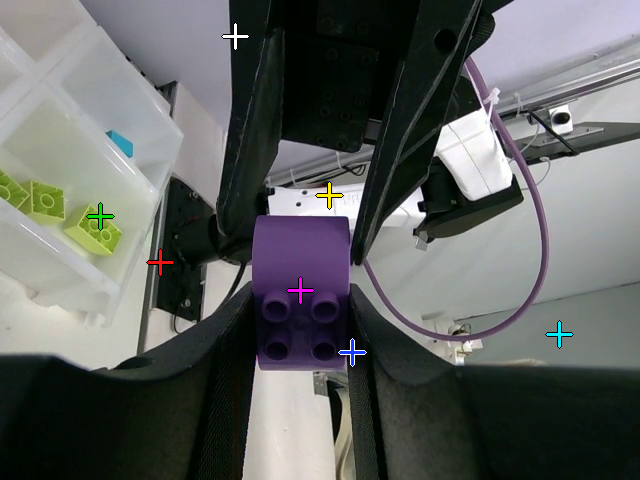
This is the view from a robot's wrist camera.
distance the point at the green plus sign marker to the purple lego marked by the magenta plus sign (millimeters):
359
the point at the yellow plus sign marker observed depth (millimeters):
481
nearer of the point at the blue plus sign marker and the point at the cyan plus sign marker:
point at the blue plus sign marker
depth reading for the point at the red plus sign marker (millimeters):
489
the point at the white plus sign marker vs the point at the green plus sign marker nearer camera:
point at the white plus sign marker
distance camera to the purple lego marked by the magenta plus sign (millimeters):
122
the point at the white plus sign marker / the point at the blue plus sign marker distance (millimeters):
107
